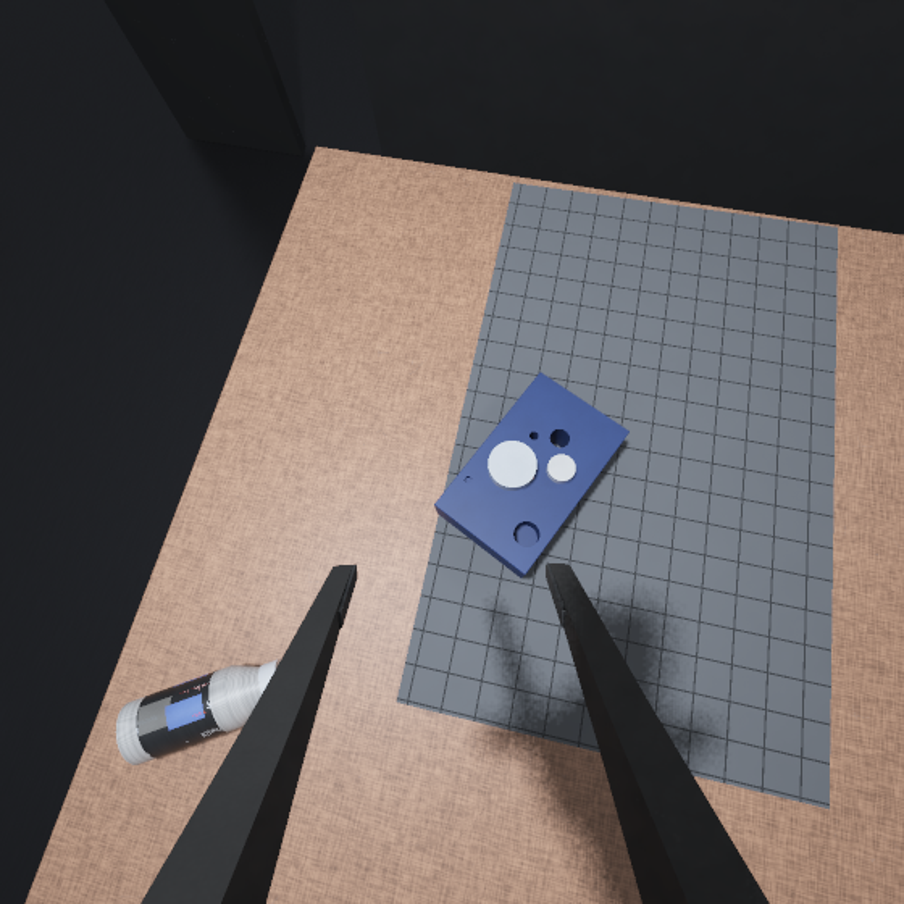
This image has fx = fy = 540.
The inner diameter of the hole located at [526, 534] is 2.0 centimetres.
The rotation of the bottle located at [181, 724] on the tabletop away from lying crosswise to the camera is 19 degrees.
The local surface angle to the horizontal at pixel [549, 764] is 0 degrees.
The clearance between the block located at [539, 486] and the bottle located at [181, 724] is 16.7 centimetres.
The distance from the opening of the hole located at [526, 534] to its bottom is 1.9 centimetres.
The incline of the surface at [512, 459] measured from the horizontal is 0 degrees.
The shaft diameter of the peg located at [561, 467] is 2.2 centimetres.
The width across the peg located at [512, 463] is 3.8 centimetres.
